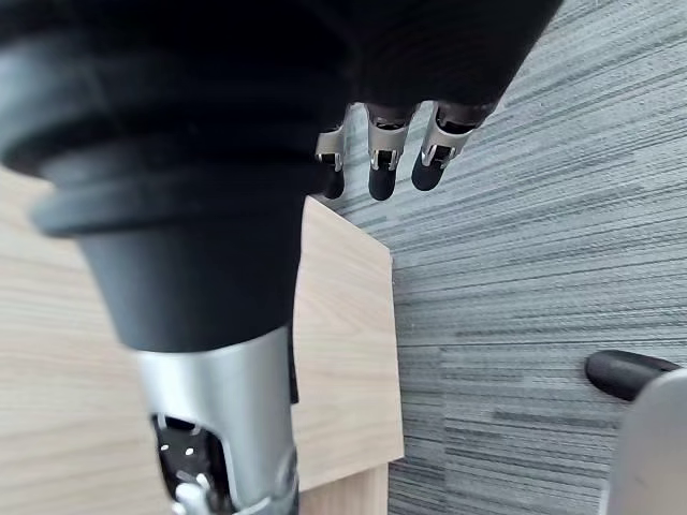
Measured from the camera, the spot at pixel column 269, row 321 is 2.4 in away.
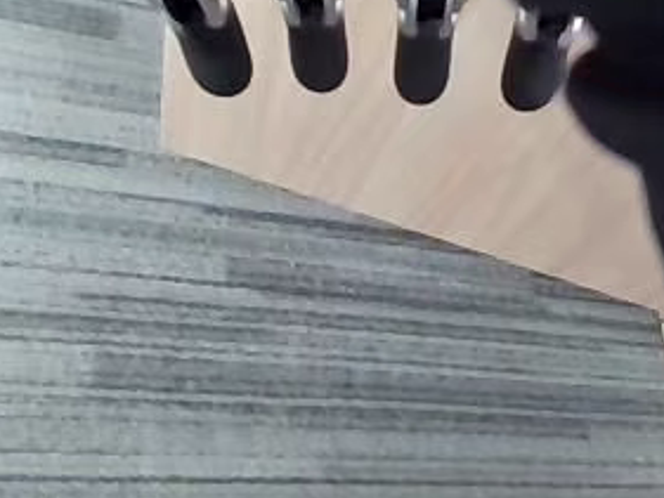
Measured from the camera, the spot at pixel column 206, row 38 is 5.1 in away.
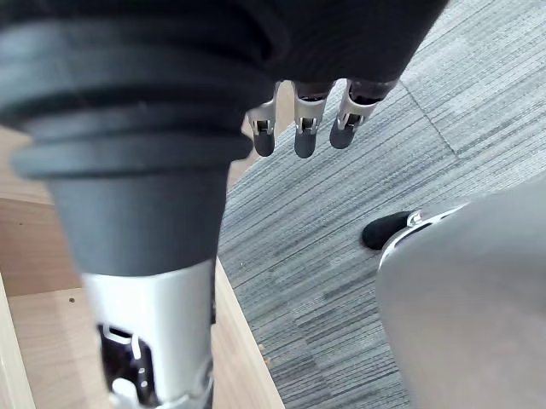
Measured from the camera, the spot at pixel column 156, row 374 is 2.3 in away.
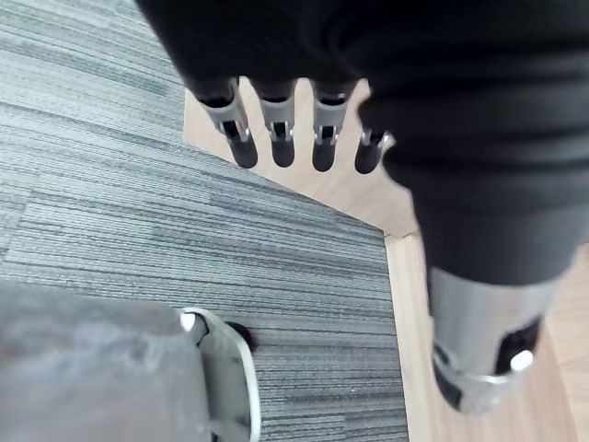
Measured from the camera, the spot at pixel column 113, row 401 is 3.0 in away.
